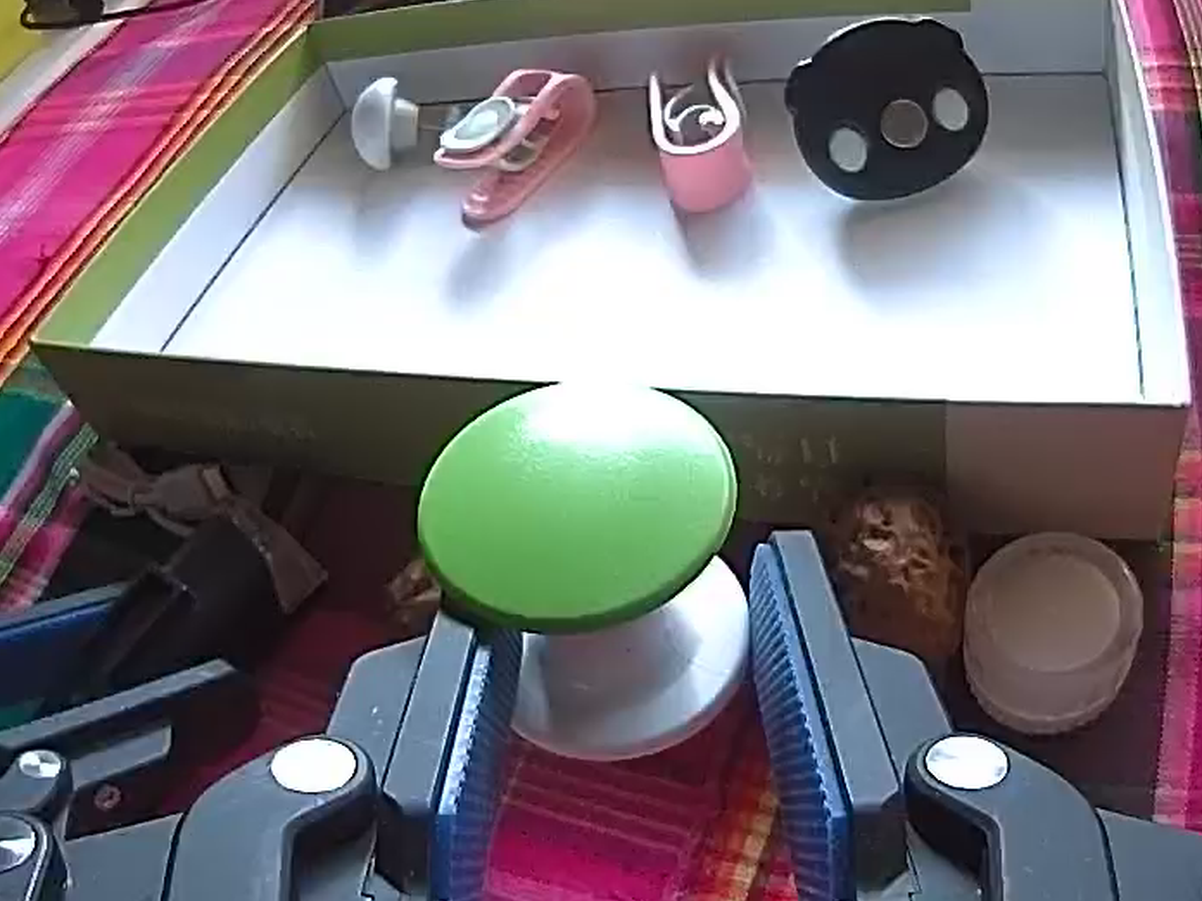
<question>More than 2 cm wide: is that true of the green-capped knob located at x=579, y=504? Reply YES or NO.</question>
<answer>YES.</answer>
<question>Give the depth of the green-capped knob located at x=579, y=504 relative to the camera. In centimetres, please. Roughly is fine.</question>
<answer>11 cm.</answer>
